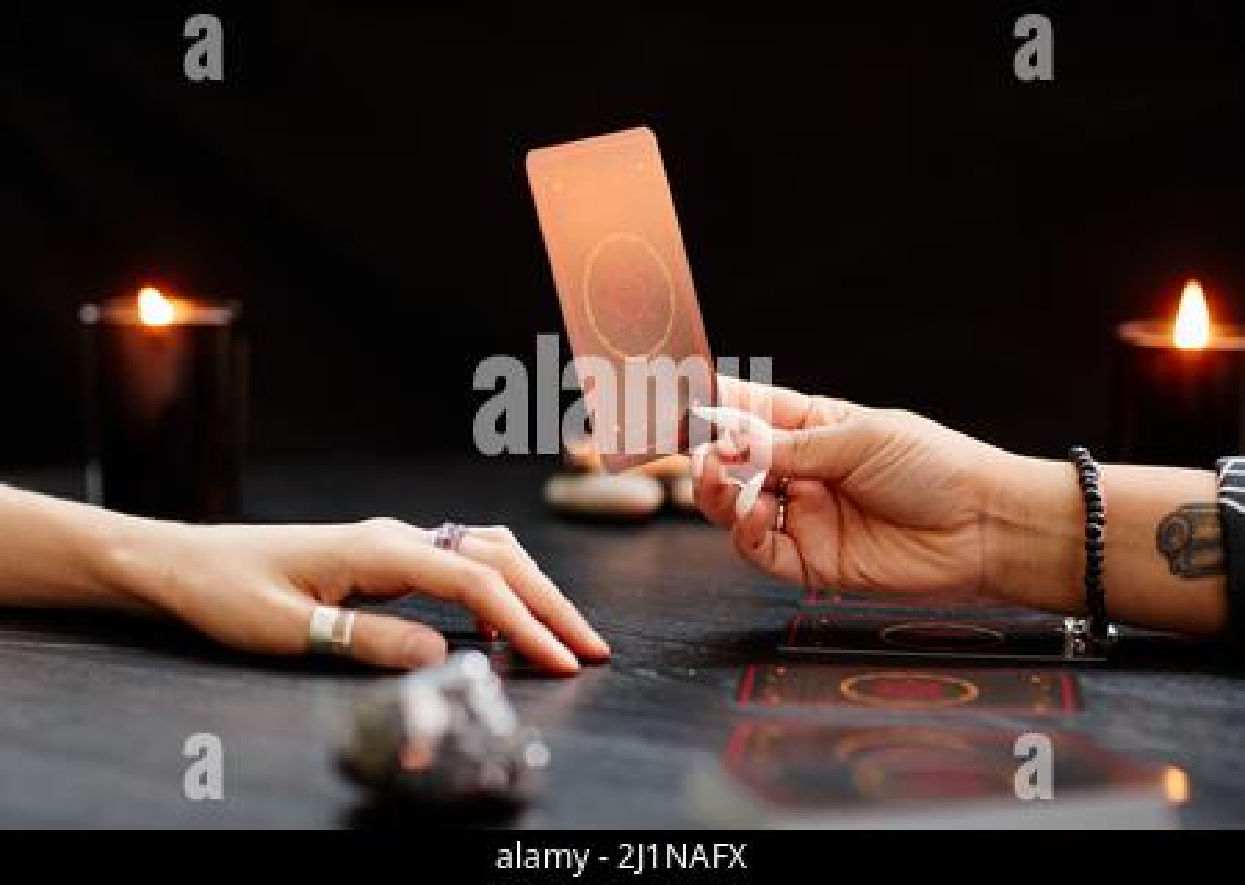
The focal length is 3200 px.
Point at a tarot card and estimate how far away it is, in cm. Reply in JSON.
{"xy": [928, 781], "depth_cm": 92.3}
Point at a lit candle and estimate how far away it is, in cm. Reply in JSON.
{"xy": [164, 405], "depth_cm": 125.0}
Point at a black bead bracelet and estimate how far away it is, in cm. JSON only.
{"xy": [1094, 543], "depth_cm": 107.5}
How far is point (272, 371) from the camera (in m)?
1.516
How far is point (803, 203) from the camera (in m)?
1.487
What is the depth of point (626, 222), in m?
1.108
